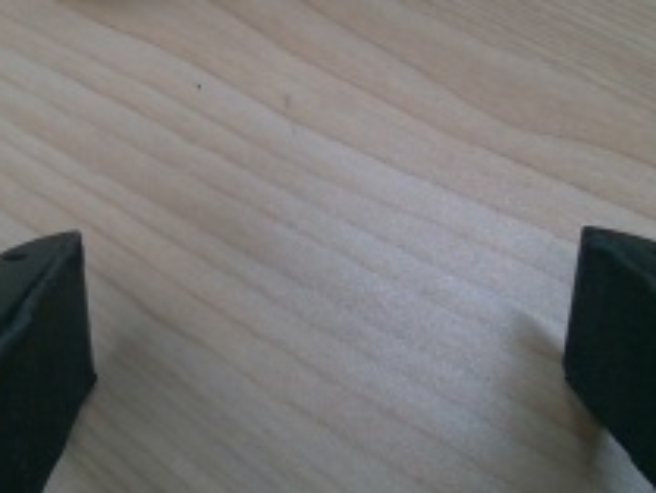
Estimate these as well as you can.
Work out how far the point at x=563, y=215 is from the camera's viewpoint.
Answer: about 12.4 cm
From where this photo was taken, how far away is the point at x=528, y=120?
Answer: about 13.3 cm
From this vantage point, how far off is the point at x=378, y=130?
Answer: about 13.0 cm
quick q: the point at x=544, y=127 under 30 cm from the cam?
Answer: yep
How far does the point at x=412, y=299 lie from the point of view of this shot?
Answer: about 11.4 cm
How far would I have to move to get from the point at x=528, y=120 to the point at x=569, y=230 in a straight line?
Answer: about 2.4 cm
